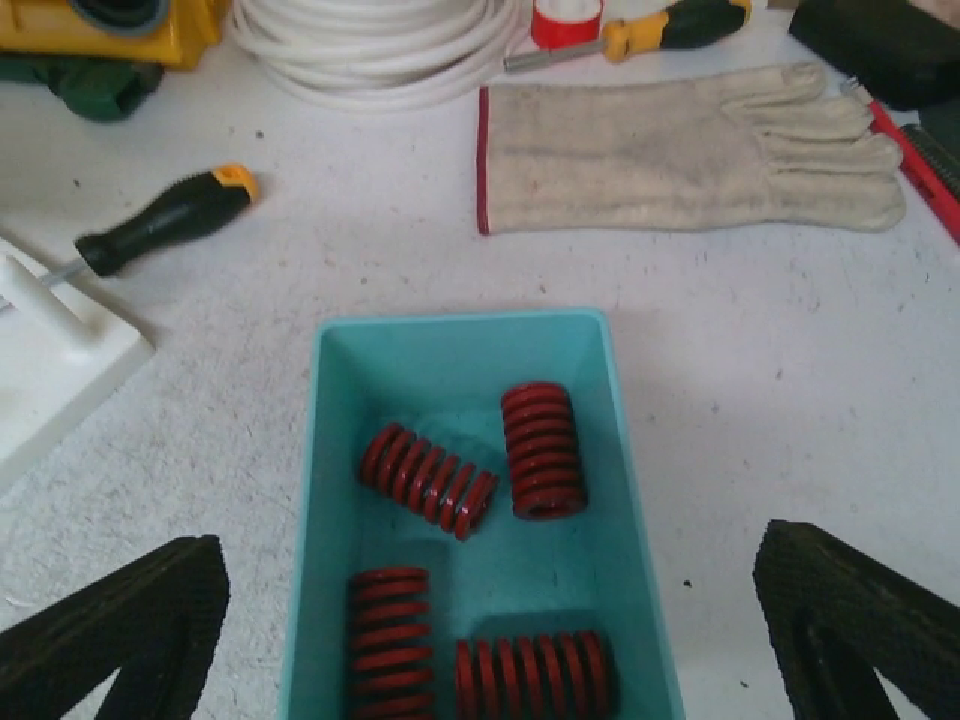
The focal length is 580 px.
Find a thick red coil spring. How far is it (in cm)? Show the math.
Position in the image: (411, 471)
Opposite edges: (411, 509), (443, 449)
Apparent size = √((443 - 411)² + (509 - 449)²) = 68 px
True size ≈ 2.7 cm
Depth = focal length × true size / apparent size = 580 × 2.7 / 68 = 23.0 cm
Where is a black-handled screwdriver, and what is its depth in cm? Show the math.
Position in the image: (204, 201)
Opposite edges: (80, 254), (255, 182)
Apparent size = √((255 - 80)² + (254 - 182)²) = 189 px
True size ≈ 9.5 cm
Depth = focal length × true size / apparent size = 580 × 9.5 / 189 = 29.2 cm
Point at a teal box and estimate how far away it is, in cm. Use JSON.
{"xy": [435, 374], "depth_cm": 24.4}
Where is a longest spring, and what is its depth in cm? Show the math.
Position in the image: (392, 675)
Opposite edges: (348, 643), (426, 643)
Apparent size = 426 - 348 = 78 px
True size ≈ 2.9 cm
Depth = focal length × true size / apparent size = 580 × 2.9 / 78 = 21.6 cm
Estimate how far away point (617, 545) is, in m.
0.196
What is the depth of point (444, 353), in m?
0.232
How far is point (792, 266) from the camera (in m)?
0.320
